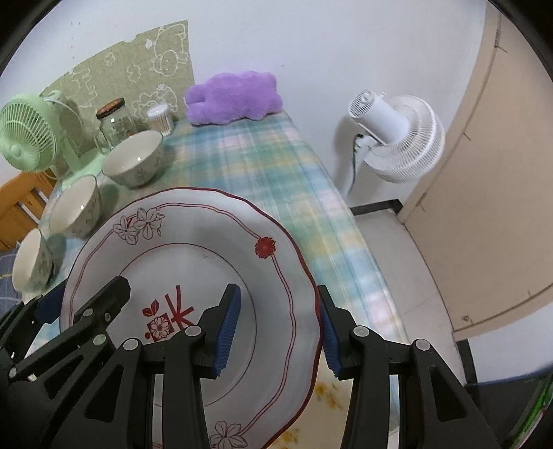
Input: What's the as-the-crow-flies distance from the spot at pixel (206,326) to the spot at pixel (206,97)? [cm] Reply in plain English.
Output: approx 49.1cm
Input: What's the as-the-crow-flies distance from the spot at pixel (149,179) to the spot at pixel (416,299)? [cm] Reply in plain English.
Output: approx 125.6cm
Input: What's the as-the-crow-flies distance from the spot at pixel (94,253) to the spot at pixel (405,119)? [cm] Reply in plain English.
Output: approx 67.1cm
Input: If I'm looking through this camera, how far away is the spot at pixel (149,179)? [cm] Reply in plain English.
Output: 31.8cm or so.
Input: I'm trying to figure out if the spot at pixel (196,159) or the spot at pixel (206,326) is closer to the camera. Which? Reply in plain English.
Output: The spot at pixel (206,326) is closest.
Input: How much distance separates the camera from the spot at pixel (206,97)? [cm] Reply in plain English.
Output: Somewhere near 39.5cm.
